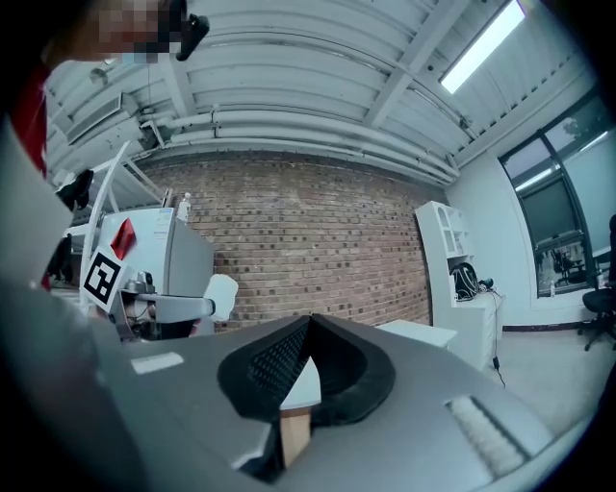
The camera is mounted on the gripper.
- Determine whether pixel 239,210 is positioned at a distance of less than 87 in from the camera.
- Yes
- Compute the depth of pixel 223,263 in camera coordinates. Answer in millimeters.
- About 999 mm
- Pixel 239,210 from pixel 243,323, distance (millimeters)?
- About 883 mm
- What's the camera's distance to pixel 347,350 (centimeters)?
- About 6.8 cm
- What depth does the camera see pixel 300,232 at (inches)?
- About 47.1 in
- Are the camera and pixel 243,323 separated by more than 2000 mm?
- No
